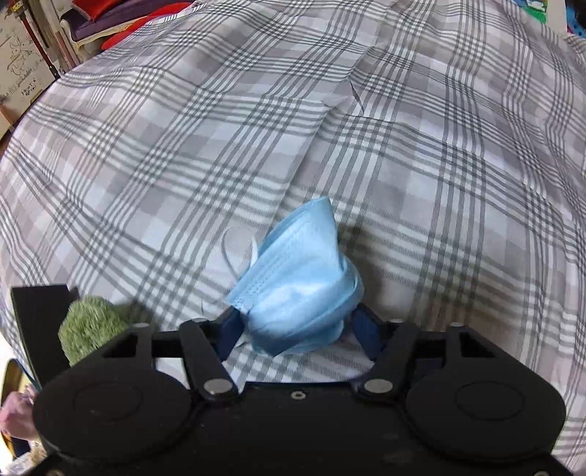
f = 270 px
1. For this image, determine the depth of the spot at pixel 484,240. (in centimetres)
17.6
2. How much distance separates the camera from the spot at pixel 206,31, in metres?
0.286
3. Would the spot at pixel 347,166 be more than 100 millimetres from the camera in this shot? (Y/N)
Y
